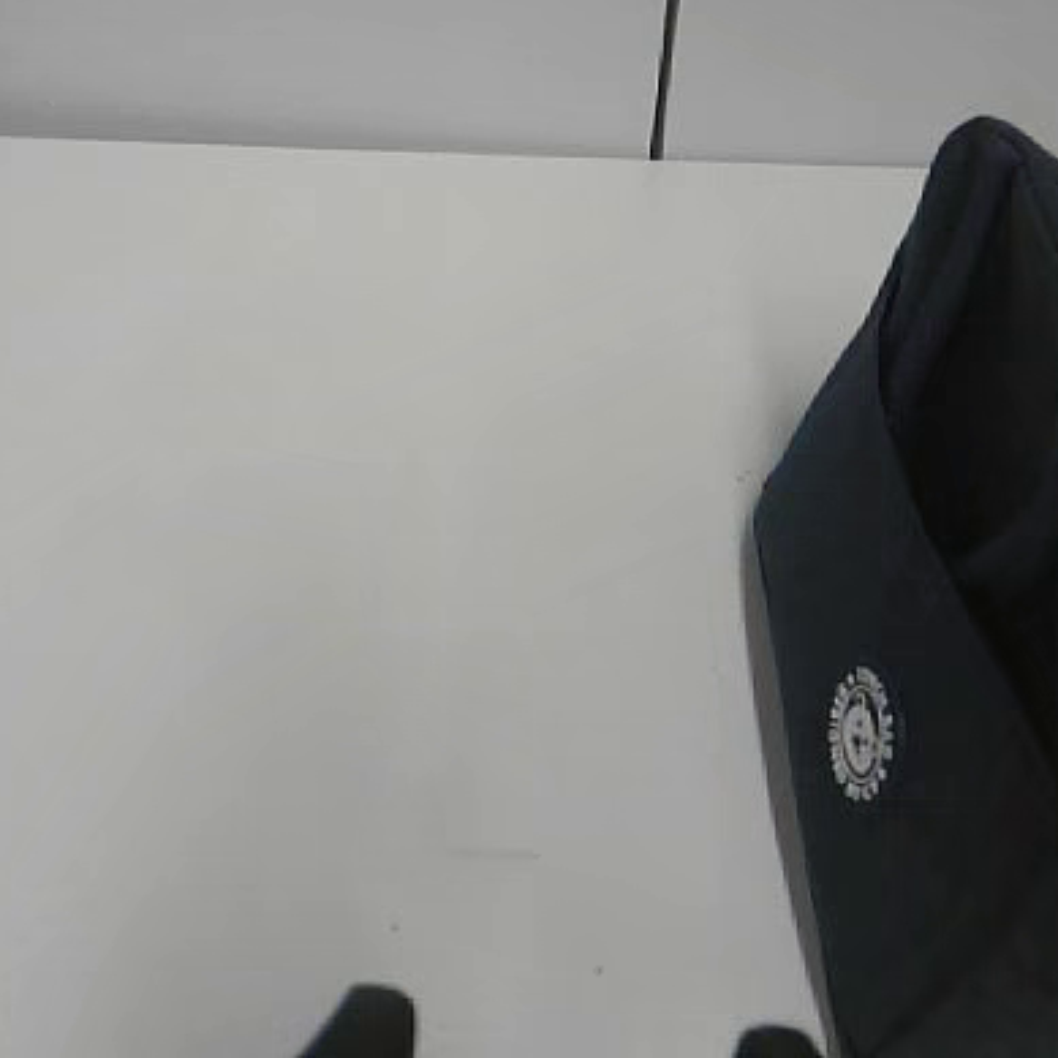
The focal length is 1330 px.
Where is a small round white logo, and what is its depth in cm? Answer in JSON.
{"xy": [860, 732], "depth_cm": 36.0}
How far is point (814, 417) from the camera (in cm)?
42.5
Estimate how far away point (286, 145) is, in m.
0.664
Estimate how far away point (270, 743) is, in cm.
40.7
